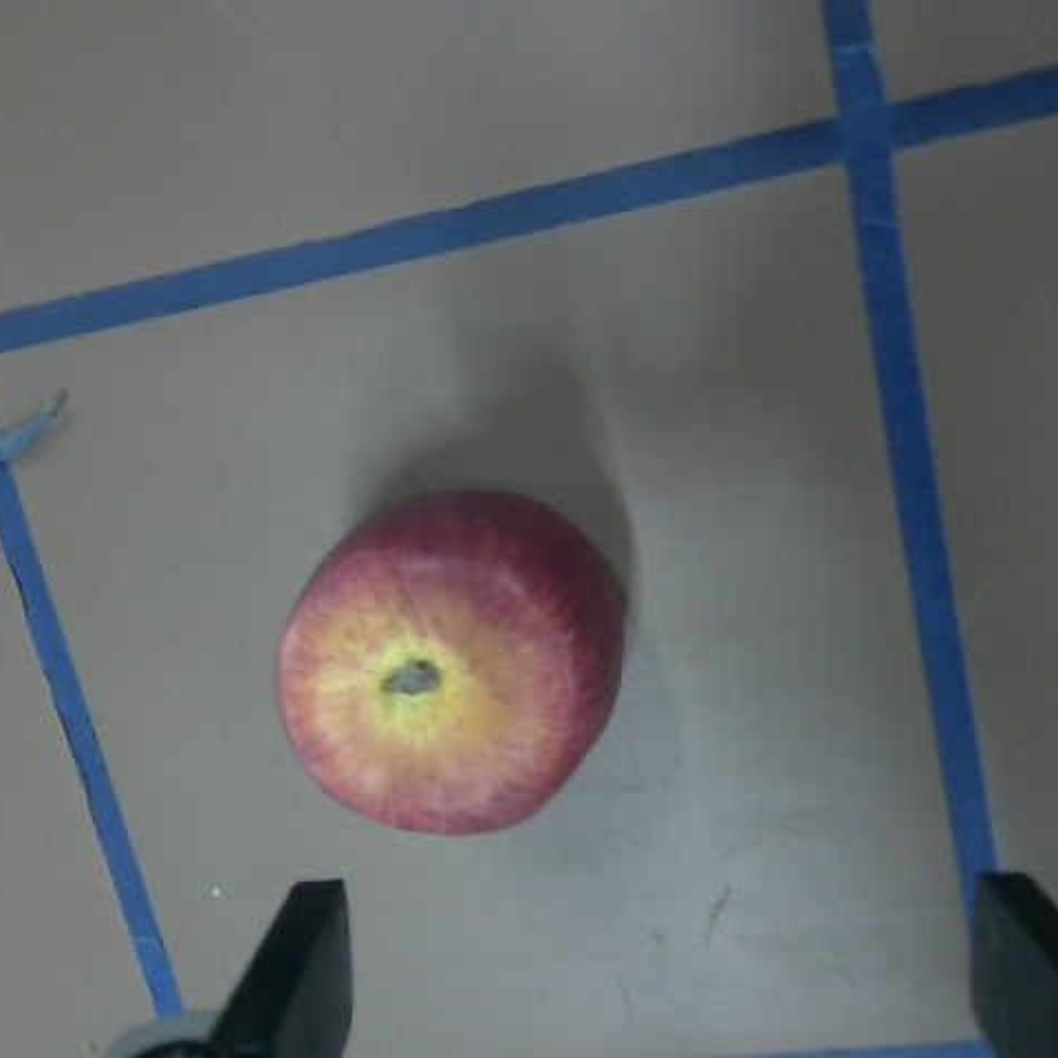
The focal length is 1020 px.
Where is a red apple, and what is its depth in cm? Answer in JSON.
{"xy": [448, 671], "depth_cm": 20.3}
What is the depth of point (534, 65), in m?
0.230
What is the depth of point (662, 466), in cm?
24.8
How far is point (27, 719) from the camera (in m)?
0.287
